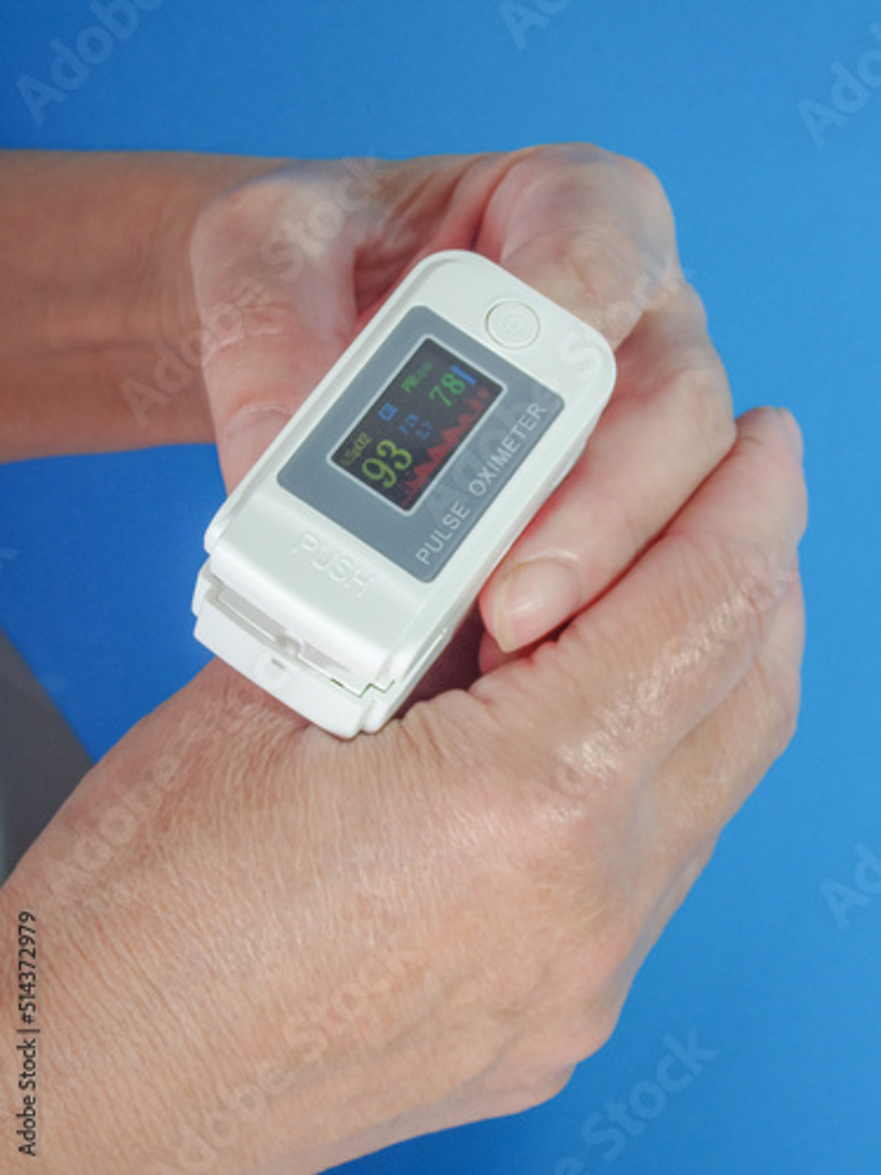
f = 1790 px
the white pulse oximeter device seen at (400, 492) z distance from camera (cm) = 21.0
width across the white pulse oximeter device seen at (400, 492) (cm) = 2.9
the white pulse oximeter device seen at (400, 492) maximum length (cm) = 5.6
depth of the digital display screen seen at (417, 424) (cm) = 21.4
